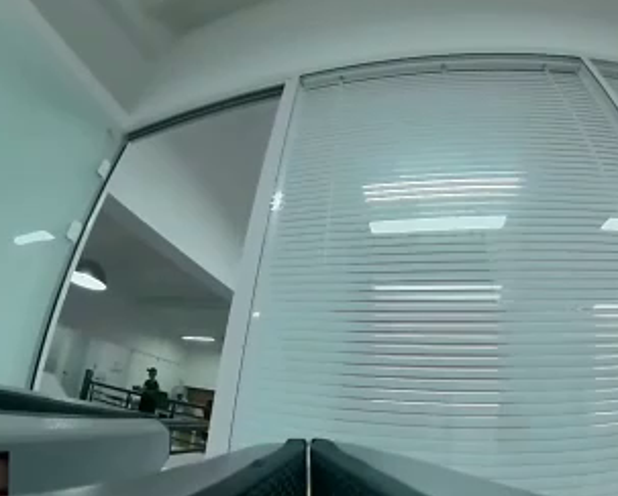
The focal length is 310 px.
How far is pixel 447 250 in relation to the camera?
0.647 m

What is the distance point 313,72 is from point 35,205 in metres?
1.193

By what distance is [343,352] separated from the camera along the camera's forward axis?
0.603 meters

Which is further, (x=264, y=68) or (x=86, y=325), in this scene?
(x=86, y=325)

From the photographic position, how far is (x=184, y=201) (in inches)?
83.21

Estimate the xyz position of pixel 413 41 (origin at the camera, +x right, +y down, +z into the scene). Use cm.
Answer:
(39.5, -80.0, 106.7)

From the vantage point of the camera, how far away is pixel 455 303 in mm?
583

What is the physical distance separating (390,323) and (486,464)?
1.053 feet

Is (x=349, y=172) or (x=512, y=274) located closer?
(x=512, y=274)

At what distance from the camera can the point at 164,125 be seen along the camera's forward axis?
4.489 ft

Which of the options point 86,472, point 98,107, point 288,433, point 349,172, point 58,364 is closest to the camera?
point 86,472

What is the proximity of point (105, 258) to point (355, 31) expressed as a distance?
3.048m

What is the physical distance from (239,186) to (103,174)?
1.303 metres

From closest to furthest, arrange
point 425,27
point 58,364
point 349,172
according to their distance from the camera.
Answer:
1. point 349,172
2. point 425,27
3. point 58,364

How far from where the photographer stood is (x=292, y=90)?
3.660 ft

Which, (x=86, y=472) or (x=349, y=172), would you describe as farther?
(x=349, y=172)

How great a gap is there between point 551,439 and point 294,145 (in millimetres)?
998

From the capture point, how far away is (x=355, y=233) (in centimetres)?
74.1

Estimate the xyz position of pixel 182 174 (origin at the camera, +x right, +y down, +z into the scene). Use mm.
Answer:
(-894, -535, 2105)

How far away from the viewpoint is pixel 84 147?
3.940 ft

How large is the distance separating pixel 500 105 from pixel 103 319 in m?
3.666

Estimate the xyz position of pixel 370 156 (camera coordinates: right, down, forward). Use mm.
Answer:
(172, -261, 859)

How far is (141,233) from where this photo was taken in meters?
1.855
